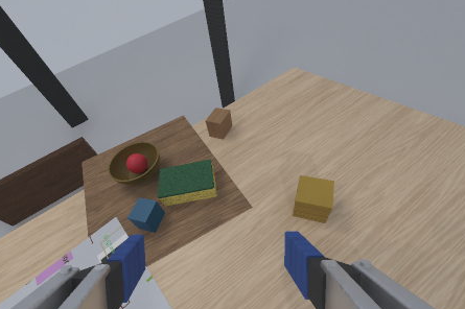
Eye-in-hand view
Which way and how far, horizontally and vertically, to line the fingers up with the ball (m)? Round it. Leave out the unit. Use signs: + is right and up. -0.14, +0.04
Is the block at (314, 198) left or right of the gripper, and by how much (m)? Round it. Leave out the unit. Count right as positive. +0.13
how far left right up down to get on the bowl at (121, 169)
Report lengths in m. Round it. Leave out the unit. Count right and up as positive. -0.19, +0.02
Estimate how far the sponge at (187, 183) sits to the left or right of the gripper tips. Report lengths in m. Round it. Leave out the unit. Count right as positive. -0.04
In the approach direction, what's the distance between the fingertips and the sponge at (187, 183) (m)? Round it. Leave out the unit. 0.22
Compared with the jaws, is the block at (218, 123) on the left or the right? right
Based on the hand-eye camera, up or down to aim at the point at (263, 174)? up
